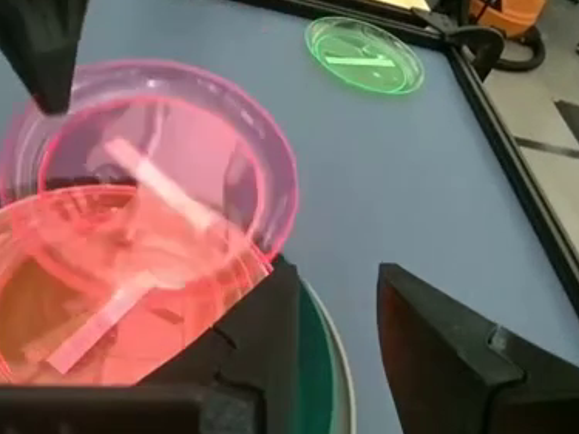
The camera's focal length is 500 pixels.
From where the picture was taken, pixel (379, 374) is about 34 cm away.
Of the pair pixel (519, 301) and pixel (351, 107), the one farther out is pixel (351, 107).
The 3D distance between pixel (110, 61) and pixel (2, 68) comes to 9 cm.
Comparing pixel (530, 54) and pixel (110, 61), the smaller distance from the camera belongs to pixel (110, 61).
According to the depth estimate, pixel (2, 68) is 40 cm from the camera.
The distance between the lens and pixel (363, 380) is 33 cm.
